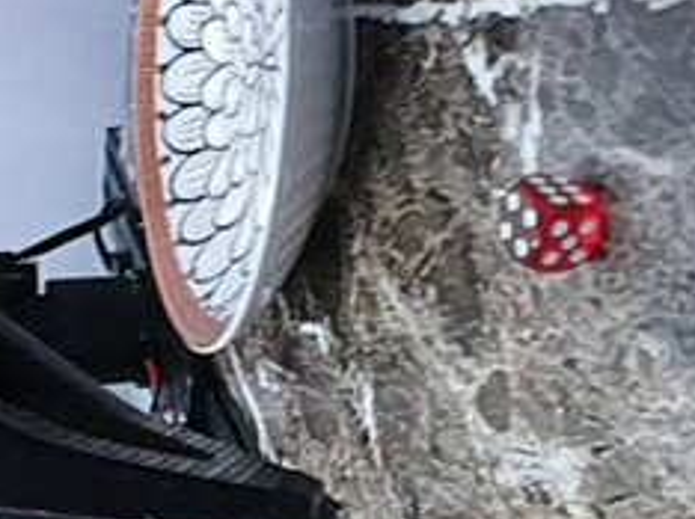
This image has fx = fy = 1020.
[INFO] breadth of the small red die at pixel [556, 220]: 22 mm
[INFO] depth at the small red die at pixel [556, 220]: 203 mm
